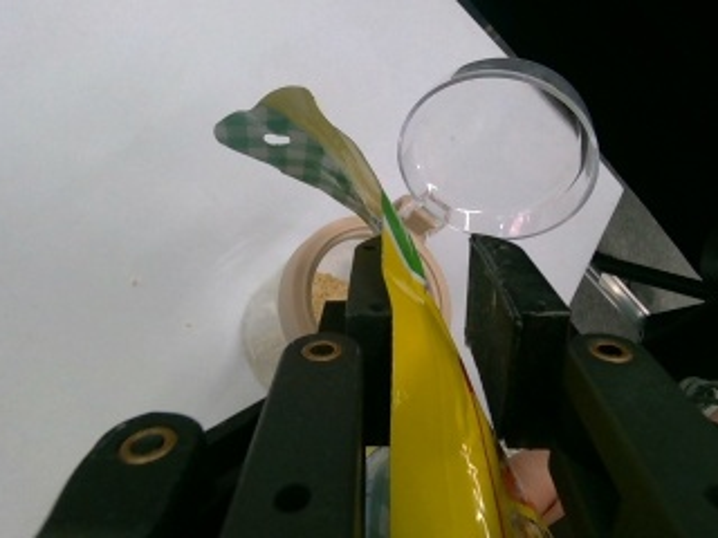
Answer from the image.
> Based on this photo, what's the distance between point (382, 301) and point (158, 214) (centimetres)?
22.5 centimetres
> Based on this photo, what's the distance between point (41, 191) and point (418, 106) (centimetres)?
19.8 centimetres
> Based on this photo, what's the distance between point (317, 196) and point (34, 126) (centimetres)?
15.8 centimetres
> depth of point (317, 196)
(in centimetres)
32.2 centimetres
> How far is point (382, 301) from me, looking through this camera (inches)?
3.4 inches
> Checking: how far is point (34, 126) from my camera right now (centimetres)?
26.2 centimetres
